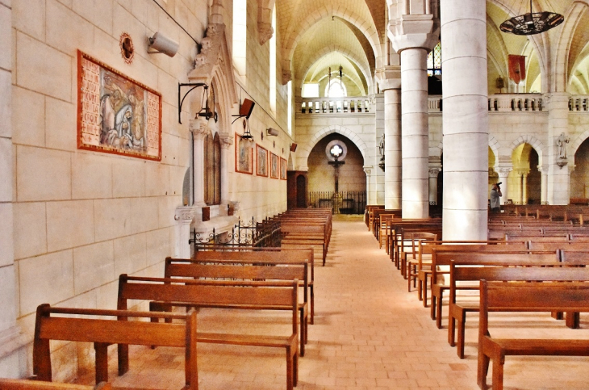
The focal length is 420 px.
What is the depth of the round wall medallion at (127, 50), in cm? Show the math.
Edge pixels: (123, 32), (130, 63)
Real span ≈ 33.9 cm
Apparent span = √((130 - 123)² + (63 - 32)²) = 32 px
Depth = focal length × real span / apparent span = 420 × 33.9 / 32 = 444.9 cm
